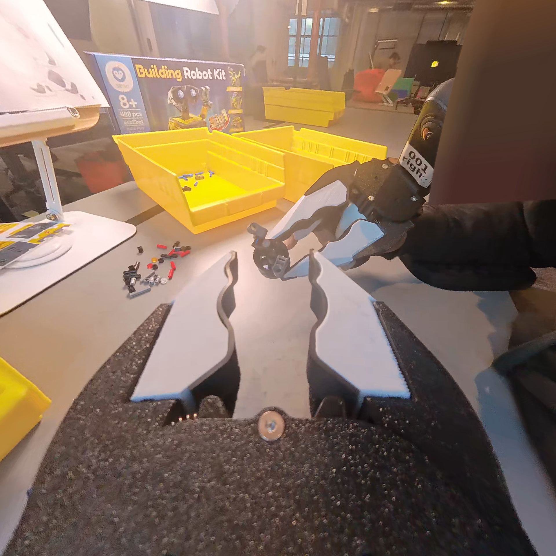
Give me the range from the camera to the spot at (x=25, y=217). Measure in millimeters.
1629
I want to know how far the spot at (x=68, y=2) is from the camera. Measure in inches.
16.0
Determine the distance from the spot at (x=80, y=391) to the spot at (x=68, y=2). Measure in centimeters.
64.2
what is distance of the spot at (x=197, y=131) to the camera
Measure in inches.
22.1
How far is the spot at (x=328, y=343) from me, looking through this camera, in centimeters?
7.7
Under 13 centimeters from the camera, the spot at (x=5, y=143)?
no
